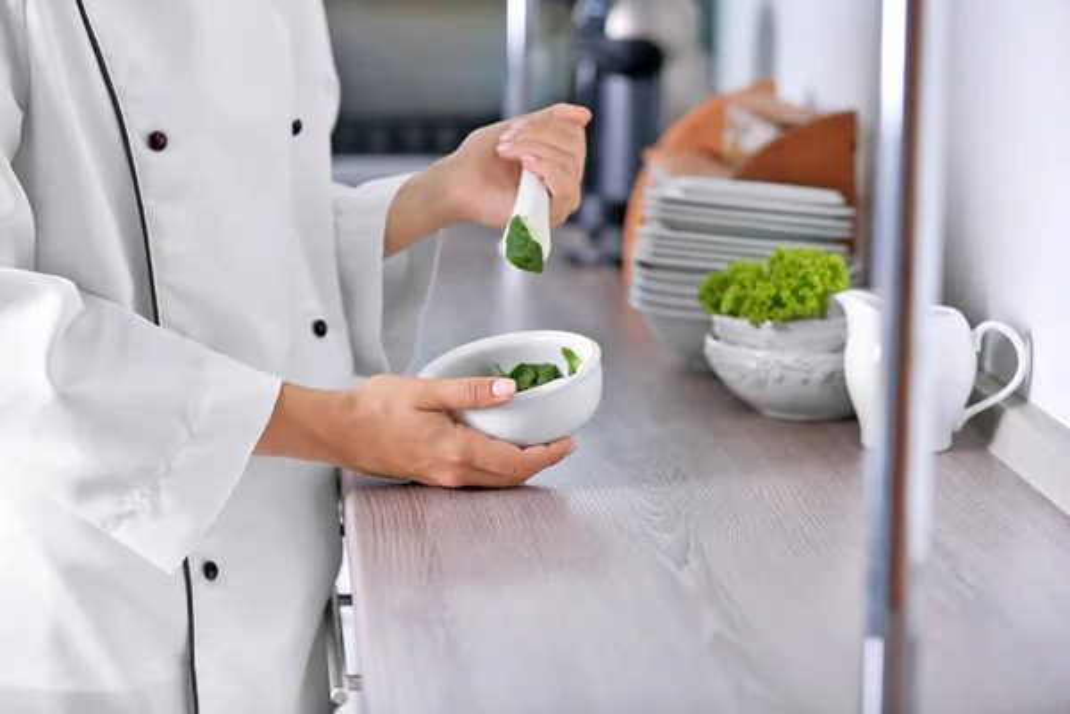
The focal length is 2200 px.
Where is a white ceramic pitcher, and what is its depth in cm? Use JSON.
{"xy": [938, 366], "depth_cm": 190.5}
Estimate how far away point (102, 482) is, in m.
1.727
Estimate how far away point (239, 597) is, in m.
1.900
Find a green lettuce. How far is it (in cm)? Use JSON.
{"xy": [776, 286], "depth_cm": 208.8}
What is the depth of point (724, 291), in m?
2.170
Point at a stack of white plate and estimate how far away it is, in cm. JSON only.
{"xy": [719, 241], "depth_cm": 231.0}
